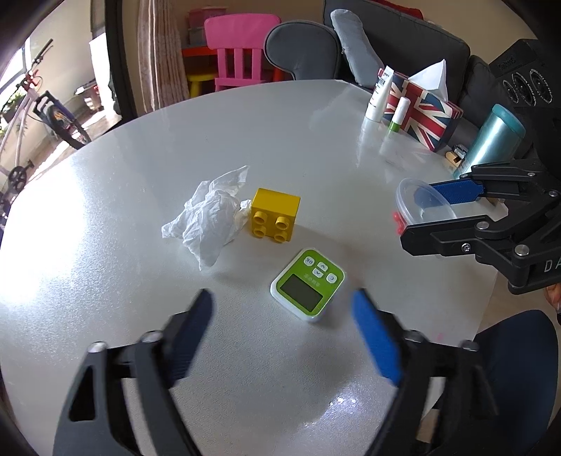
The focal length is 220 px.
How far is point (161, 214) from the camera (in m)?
0.171
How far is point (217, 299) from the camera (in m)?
0.138
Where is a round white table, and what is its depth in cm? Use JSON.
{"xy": [175, 140], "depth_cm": 23.6}
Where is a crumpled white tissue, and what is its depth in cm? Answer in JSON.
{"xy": [207, 218], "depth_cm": 13.4}
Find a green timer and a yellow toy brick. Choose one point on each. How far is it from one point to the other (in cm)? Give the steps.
Green timer: at (308, 283), depth ≈ 14.3 cm
Yellow toy brick: at (275, 215), depth ≈ 14.6 cm
Offset in the image plane ≈ 5.1 cm
Depth offset = 14.6 − 14.3 = 0.3 cm
Distance = √(offset in the image plane² + depth offset²) = √(5.1² + 0.3²) = 5.1 cm
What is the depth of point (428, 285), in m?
0.158
